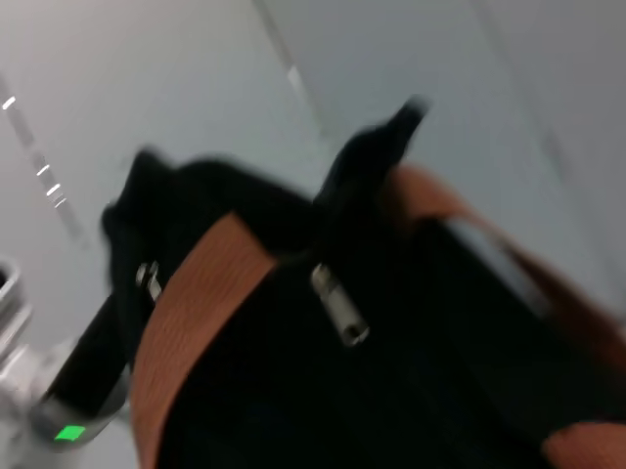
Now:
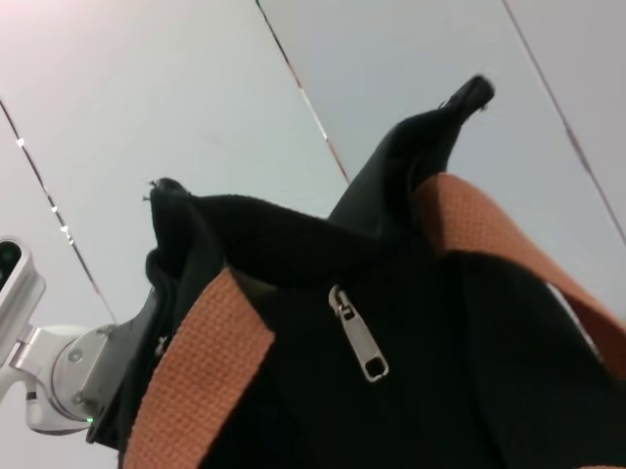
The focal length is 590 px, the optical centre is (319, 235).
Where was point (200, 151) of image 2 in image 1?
[193, 130]
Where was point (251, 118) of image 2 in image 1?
[246, 99]
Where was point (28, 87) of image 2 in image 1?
[26, 59]
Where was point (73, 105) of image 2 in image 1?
[70, 78]
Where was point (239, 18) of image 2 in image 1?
out of view
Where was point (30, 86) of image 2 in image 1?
[28, 58]
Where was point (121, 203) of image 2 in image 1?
[114, 178]
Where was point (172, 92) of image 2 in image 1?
[168, 69]
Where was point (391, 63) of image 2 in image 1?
[385, 54]
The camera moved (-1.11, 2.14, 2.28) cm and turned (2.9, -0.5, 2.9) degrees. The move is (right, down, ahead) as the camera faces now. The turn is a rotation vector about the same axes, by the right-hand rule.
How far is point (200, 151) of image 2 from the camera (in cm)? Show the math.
Match in image 1: (193, 130)
Lens distortion: small
Corrected for the turn = (193, 130) rotated by (-2.9, 0.5, -2.9) degrees = (195, 167)
Disparity in y = 167 − 151 = 16 px
Pixels from centre = 167 − 235 = -68 px
Depth = (focal length × move down − pixels from centre × move ahead) ÷ disparity = (590 × 2.14 − (-68) × 2.28) ÷ 16 = (1262.6 − (-155.04)) ÷ 16 = 1417.64 ÷ 16 = 88.6 cm
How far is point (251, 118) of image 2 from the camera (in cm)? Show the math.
Match in image 1: (246, 99)
Lens distortion: small
Corrected for the turn = (246, 99) rotated by (-2.9, 0.5, -2.9) degrees = (246, 134)
Disparity in y = 134 − 118 = 16 px
Pixels from centre = 134 − 235 = -101 px
Depth = (focal length × move down − pixels from centre × move ahead) ÷ disparity = (590 × 2.14 − (-101) × 2.28) ÷ 16 = (1262.6 − (-230.28)) ÷ 16 = 1492.88 ÷ 16 = 93.3 cm
